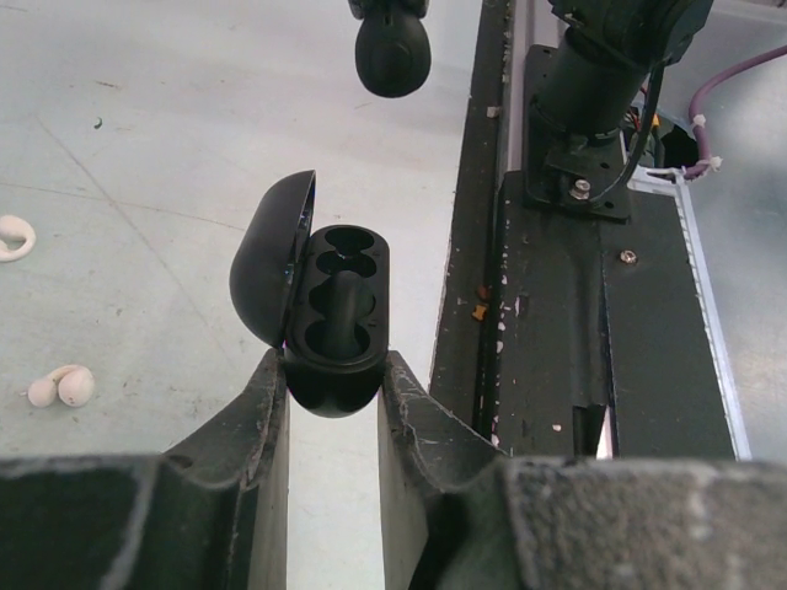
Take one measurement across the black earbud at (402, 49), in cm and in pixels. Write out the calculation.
True size: about 1.5 cm
Opposite edges: (355, 49), (429, 49)
Size in the image = 429 - 355 = 74 px
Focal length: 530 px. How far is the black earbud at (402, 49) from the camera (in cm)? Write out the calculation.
Depth = focal length * true size / size in the image = 530 * 1.5 / 74 = 10.7 cm
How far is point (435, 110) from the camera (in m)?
0.409
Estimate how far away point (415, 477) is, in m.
0.068
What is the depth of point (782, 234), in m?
0.355
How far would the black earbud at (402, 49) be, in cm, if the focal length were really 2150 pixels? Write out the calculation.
Depth = focal length * true size / size in the image = 2150 * 1.5 / 74 = 43.6 cm
